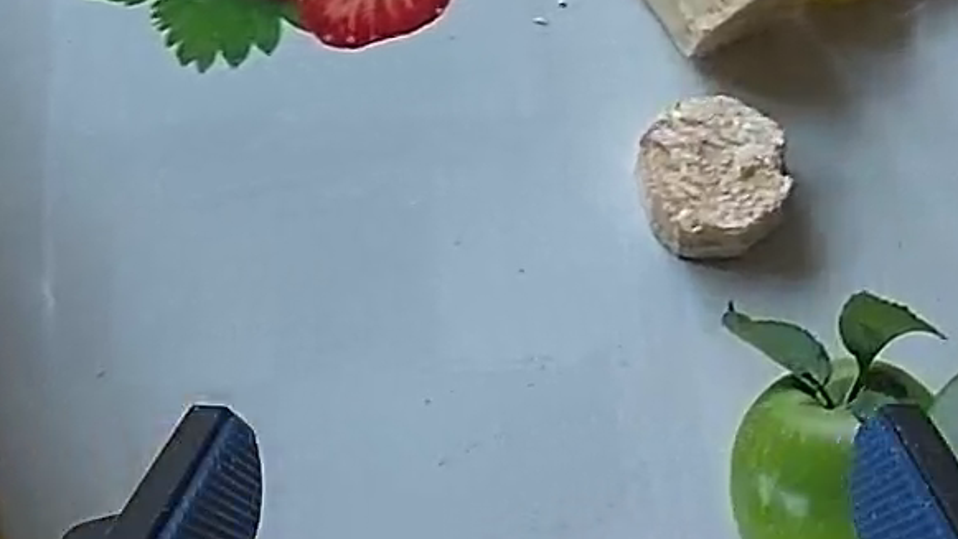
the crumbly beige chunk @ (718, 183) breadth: 0.028 m.
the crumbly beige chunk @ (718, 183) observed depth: 0.186 m.
